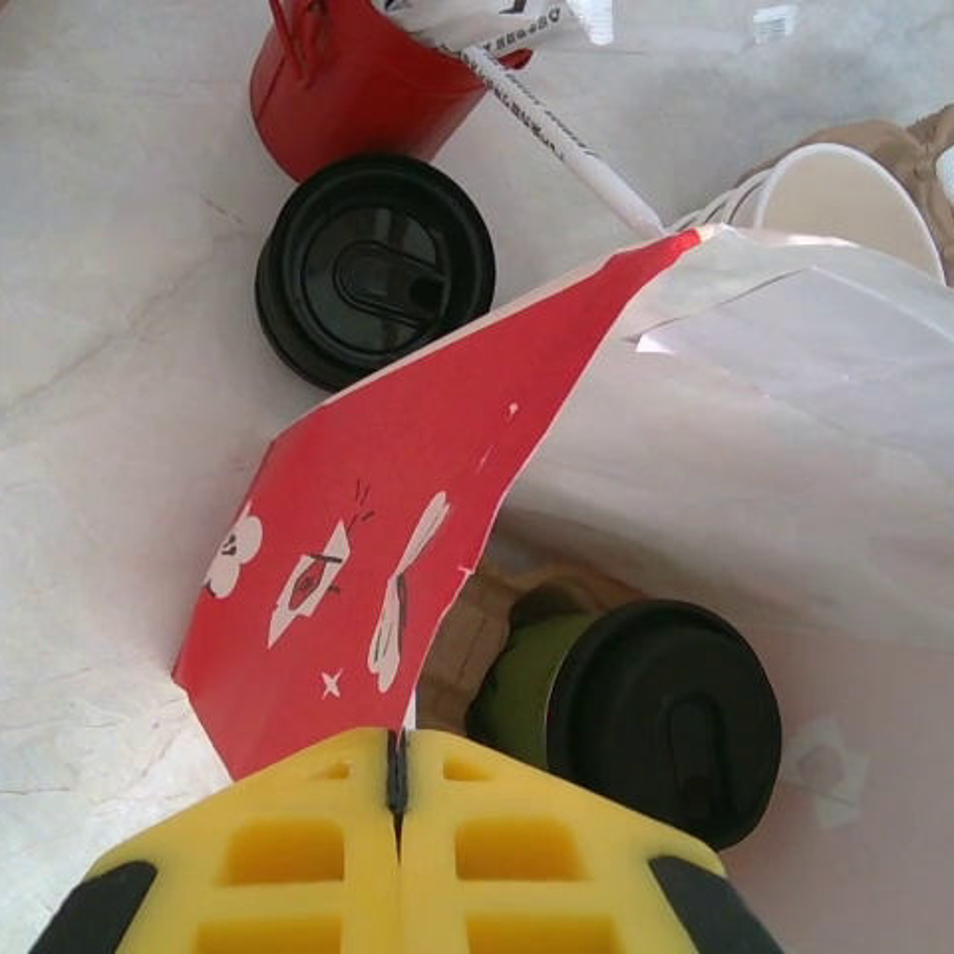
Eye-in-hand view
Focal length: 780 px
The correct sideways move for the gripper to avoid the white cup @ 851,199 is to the left.
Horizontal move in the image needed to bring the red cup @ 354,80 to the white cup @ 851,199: right.
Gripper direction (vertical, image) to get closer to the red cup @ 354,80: up.
